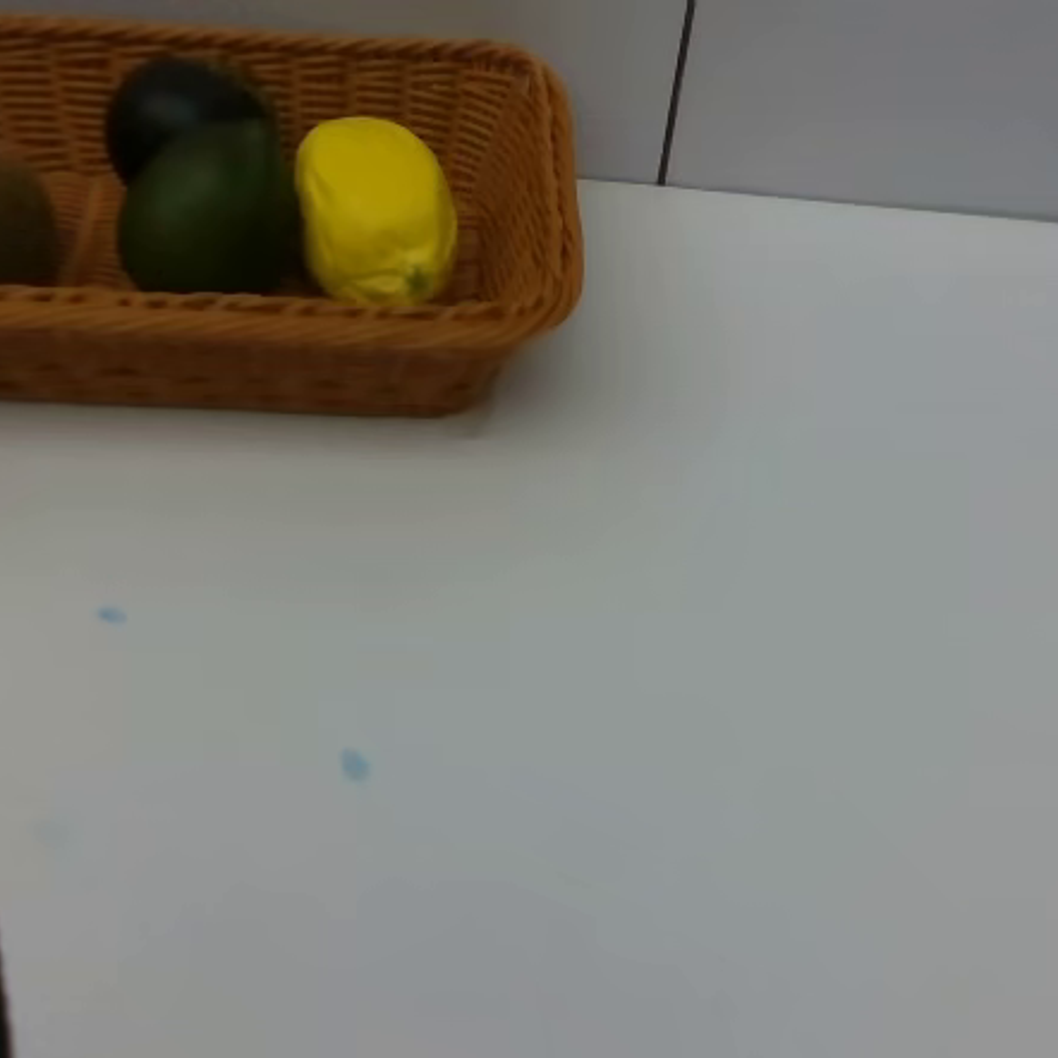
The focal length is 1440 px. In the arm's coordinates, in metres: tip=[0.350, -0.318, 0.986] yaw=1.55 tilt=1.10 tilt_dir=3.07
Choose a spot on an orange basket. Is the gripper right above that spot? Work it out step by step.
Orange basket: at (154, 360)
Where the gripper would land: below the picture
Gap right in the picture ≈ -0.108 m
Gap up in the picture ≈ 0.347 m
Picture right, in the arm's axes = (cos(yaw), sin(yaw)) = (cos(1.55), sin(1.55)) = (0.021, 1.000)
Picture up, in the arm's axes = (-sin(yaw), cos(yaw)) = (-1.000, 0.021)
Move = gap right * picture right + gap up * picture up = -0.108 * (0.021, 1.000) + 0.347 * (-1.000, 0.021) = (-0.349, -0.101) m
Goal = tip + move = (0.350, -0.318) + (-0.349, -0.101) = (0.001, -0.419) m
Distance to move = sqrt((-0.349)^2 + (-0.101)^2) = 0.363 m
Lined up (within 0.02 m)? 0.363 >= 0.02, so no
